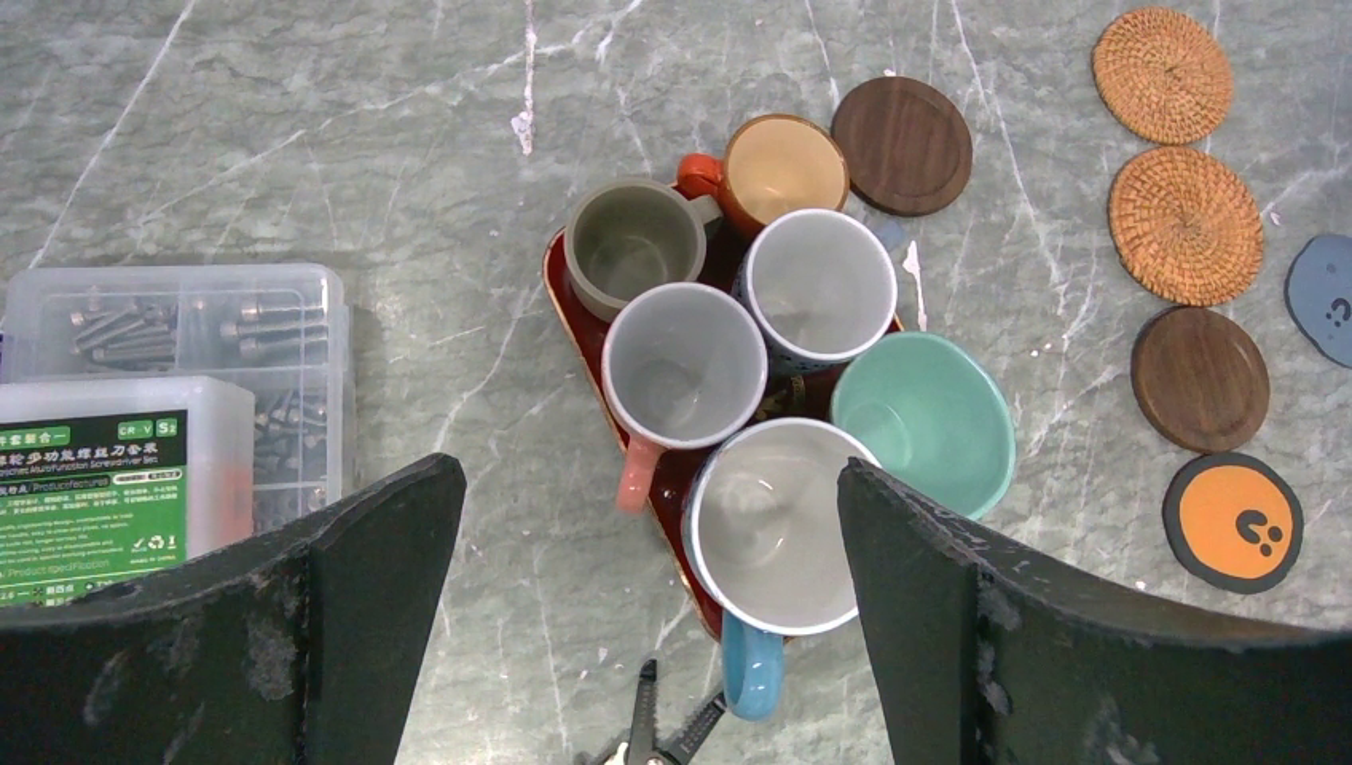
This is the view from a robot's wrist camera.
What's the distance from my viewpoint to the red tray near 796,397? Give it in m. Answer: 0.376 m
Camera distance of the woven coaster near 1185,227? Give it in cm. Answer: 43.4 cm
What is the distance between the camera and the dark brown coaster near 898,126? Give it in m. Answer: 0.415 m
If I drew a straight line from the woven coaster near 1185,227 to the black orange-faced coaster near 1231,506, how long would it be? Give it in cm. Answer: 17.5 cm
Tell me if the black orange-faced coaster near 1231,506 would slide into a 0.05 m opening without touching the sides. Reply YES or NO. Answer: NO
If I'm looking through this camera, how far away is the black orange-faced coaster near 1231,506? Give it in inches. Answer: 16.0 in
